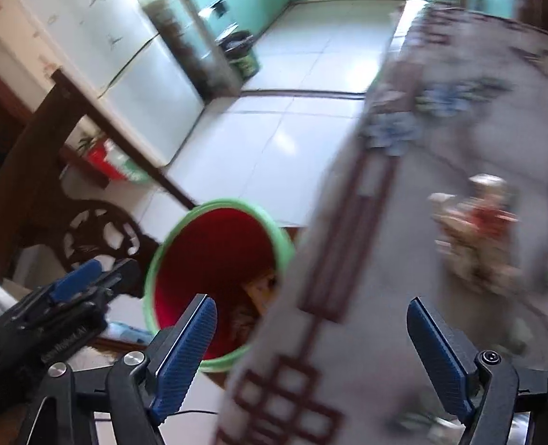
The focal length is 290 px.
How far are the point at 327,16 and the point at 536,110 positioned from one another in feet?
7.437

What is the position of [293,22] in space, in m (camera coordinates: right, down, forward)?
(0.111, -1.664, 2.019)

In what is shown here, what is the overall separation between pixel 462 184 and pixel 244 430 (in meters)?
0.316

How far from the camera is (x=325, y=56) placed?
1.633 metres

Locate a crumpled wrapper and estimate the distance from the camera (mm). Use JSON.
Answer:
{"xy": [477, 228], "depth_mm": 179}

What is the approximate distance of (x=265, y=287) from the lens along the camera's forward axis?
0.575m

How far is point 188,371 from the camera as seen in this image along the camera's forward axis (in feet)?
0.278

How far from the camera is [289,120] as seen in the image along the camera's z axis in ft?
4.796

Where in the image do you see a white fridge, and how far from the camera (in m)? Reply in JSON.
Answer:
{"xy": [101, 47], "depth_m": 1.024}

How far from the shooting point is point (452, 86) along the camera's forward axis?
296 mm

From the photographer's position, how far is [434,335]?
0.078 meters

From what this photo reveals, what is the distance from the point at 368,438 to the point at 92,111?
591mm

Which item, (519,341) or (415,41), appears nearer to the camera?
(519,341)

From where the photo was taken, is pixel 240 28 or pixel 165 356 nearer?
pixel 165 356

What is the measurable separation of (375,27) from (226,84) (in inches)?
44.41

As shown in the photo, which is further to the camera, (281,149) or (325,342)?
(281,149)

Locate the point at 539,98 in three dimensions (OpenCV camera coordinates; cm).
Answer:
(34.8, -16.8, 24.1)

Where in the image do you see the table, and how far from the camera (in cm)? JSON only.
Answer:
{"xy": [363, 380], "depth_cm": 20.5}

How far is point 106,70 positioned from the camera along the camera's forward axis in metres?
1.108

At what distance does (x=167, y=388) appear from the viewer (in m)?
0.069
